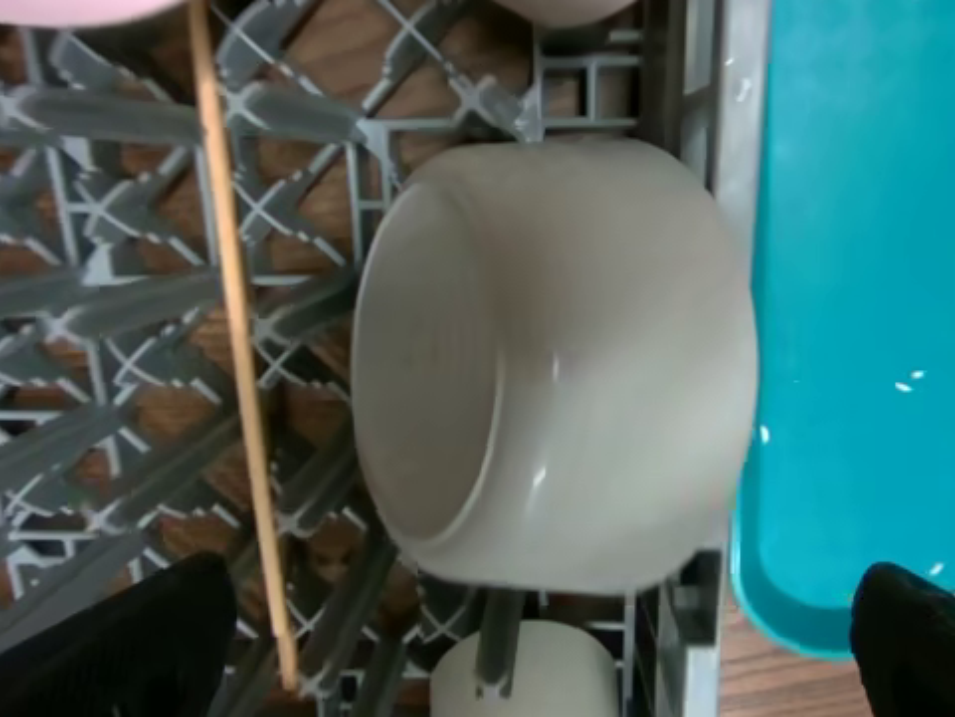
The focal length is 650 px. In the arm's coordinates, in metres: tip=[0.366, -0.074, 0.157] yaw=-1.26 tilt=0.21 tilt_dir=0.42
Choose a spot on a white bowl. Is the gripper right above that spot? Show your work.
White bowl: at (546, 389)
Going straight down, the gripper lands at: (546, 498)
Gap right in the image ≈ 0.000 m
Gap up in the image ≈ 0.022 m
Image right, in the arm's axes = (cos(yaw), sin(yaw)) = (cos(-1.26), sin(-1.26)) = (0.306, -0.952)
Image up, in the arm's axes = (-sin(yaw), cos(yaw)) = (0.952, 0.306)
Move = gap right × image right + gap up × image up = 0.000 × (0.306, -0.952) + 0.022 × (0.952, 0.306) = (0.021, 0.007) m
Target = tip + move = (0.366, -0.074) + (0.021, 0.007) = (0.387, -0.067) m
Length of the move = √(0.021² + 0.007²) = 0.022 m
Lined up (within 0.02 m)? 0.022 ≥ 0.02, so no
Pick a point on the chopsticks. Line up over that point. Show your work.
Chopsticks: at (241, 359)
Going straight down, the gripper lands at: (546, 498)
Gap right in the image ≈ -0.109 m
Gap up in the image ≈ 0.000 m
Image right, in the arm's axes = (cos(yaw), sin(yaw)) = (cos(-1.26), sin(-1.26)) = (0.306, -0.952)
Image up, in the arm's axes = (-sin(yaw), cos(yaw)) = (0.952, 0.306)
Move = gap right × image right + gap up × image up = -0.109 × (0.306, -0.952) + 0.000 × (0.952, 0.306) = (-0.033, 0.104) m
Target = tip + move = (0.366, -0.074) + (-0.033, 0.104) = (0.333, 0.030) m
Length of the move = √((-0.033)² + 0.104²) = 0.109 m
Lined up before moving (within 0.02 m)? 0.109 ≥ 0.02, so no
